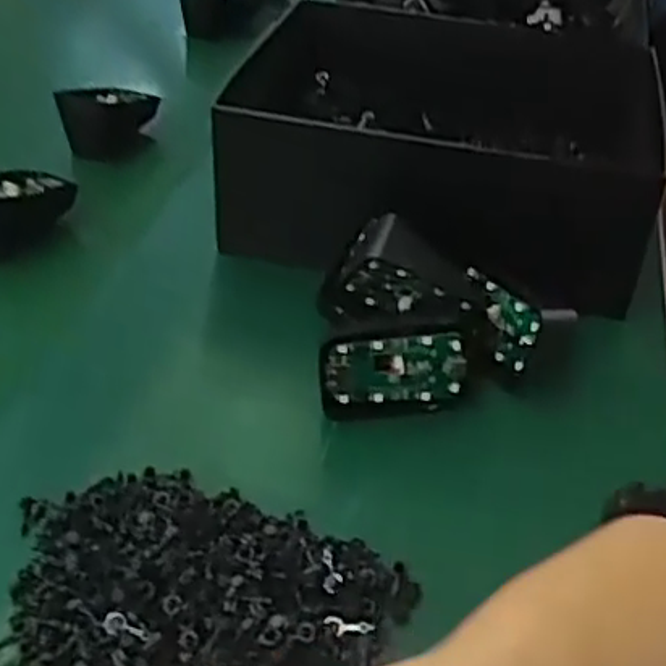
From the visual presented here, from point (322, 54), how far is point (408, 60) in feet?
0.20

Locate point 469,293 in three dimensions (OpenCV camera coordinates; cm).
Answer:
(6.5, -1.9, 44.0)

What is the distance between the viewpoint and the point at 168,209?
0.65m

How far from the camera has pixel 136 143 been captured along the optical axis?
63.2 cm

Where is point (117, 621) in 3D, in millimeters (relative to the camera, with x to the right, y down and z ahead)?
(-74, 99, 323)

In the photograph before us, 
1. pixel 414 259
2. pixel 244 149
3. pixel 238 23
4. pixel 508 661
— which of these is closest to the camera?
pixel 508 661

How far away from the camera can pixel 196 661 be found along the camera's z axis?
31.8 cm

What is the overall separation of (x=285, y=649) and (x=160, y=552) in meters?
0.06

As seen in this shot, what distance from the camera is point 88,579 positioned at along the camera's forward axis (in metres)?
0.33

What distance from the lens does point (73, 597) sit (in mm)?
329

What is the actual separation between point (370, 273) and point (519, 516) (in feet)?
0.52

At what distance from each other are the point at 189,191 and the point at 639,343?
325mm

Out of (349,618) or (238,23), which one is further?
(238,23)

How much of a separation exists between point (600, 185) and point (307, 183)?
0.14 m

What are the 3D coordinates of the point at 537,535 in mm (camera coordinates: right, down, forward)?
(109, 109, 491)

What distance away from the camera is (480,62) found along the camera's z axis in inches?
24.69

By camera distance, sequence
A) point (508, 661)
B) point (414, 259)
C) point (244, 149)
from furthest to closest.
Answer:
point (244, 149) > point (414, 259) > point (508, 661)

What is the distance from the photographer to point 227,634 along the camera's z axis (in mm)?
323

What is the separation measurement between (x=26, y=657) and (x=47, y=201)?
11.34 inches

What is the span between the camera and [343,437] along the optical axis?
427mm

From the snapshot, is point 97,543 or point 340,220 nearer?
point 97,543

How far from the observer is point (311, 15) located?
608 mm
